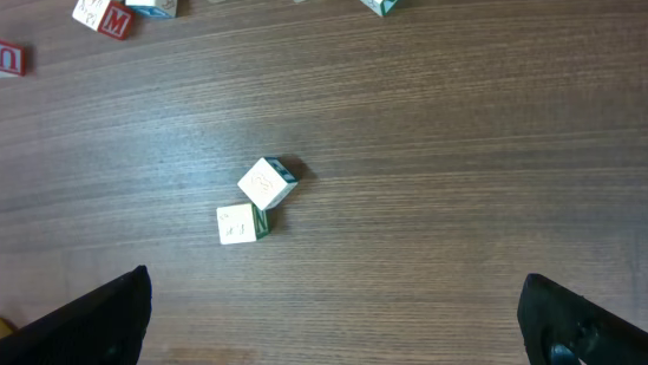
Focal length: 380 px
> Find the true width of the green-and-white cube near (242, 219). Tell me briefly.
Something like 0.037 m.
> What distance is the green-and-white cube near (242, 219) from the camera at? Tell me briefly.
I'd estimate 0.297 m.
